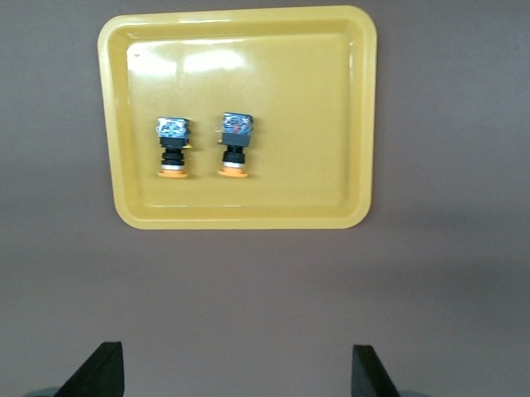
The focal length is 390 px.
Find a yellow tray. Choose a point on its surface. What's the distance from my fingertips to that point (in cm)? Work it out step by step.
Where the fingertips would meet: pixel (241, 353), depth ≈ 16.4 cm
Yellow tray: pixel (292, 68), depth ≈ 48.5 cm
Ahead = object depth − fingertip depth = 48.5 − 16.4 = 32.1 cm
Right of the fingertips ≈ 4.2 cm
Down from the fingertips ≈ -23.8 cm
Total distance = √(ahead² + right² + down²) = √(32.1² + 4.2² + (-23.8)²) = 40.2 cm
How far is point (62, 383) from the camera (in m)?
0.616
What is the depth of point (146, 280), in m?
0.565
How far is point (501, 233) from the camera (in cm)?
51.0
